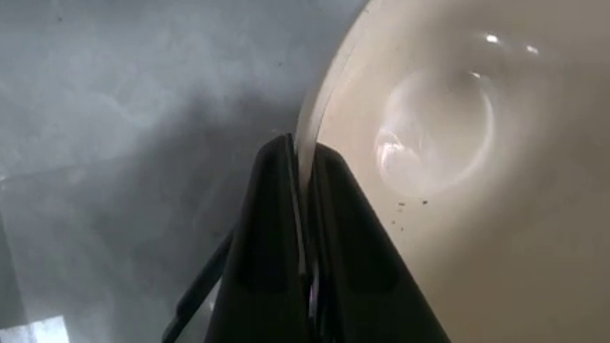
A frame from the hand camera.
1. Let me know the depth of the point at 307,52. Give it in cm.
65.6cm
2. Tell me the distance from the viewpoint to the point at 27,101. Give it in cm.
59.1cm
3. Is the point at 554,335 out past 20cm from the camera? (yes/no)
No
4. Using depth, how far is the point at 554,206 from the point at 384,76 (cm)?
8.0cm
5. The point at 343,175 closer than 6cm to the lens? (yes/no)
No
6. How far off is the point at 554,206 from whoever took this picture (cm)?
17.4cm
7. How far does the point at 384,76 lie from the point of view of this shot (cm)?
15.9cm
